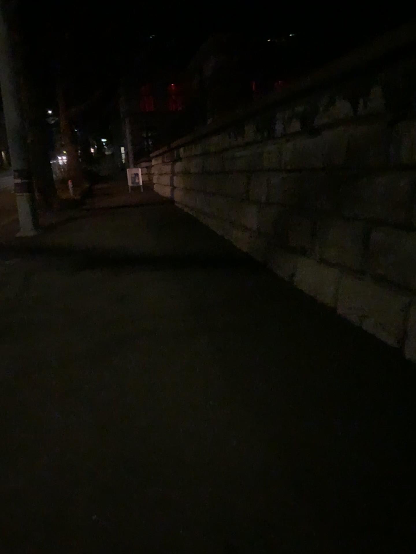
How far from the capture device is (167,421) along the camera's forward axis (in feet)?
9.17

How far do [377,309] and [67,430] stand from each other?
258 cm

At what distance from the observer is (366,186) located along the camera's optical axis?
4.01 meters

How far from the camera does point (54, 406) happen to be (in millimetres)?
3086

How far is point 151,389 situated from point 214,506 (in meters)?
1.25

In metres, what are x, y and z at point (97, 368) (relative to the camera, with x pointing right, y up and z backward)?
(-0.87, -0.77, -3.64)

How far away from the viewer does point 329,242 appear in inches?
185

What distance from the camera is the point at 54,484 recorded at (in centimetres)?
231

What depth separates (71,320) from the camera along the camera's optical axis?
4.82m

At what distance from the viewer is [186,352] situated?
12.5 ft

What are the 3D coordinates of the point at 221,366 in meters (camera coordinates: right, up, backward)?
(0.11, -0.72, -3.52)

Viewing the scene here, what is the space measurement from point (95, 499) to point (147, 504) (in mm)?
259

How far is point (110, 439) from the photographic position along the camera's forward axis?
8.71 feet

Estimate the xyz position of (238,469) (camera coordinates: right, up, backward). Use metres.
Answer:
(0.16, -0.99, -2.30)

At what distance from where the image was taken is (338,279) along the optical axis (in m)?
4.50
